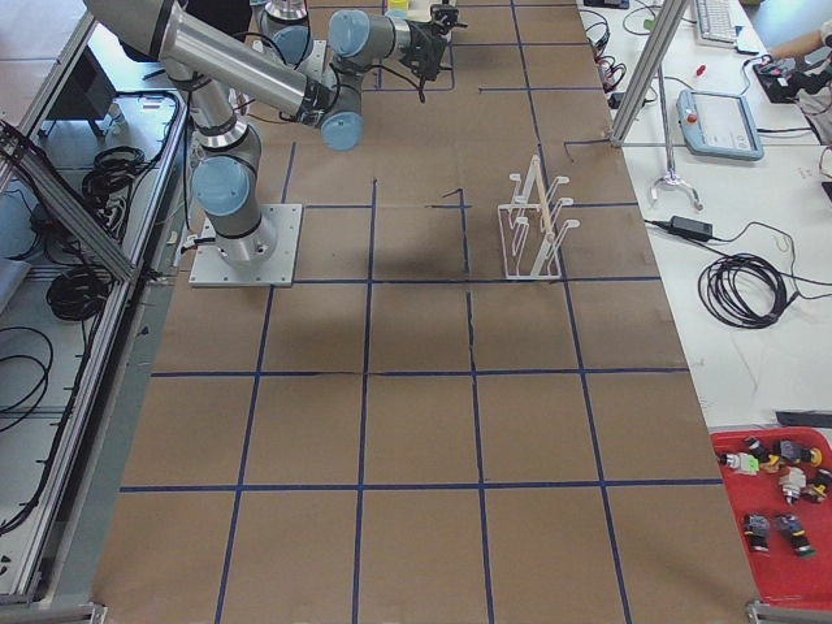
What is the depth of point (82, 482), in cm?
171.8
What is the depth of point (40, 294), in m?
1.926
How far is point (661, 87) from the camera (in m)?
1.568
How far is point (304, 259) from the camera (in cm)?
121.6
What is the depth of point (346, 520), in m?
0.913
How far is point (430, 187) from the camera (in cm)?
133.5
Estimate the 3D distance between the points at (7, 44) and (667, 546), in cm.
239.5
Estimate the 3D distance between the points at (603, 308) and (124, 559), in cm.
111.4
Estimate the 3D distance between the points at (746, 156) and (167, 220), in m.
2.357
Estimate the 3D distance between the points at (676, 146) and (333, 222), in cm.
109.3
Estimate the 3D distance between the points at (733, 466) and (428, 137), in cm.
113.5
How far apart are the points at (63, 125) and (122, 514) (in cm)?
232.2
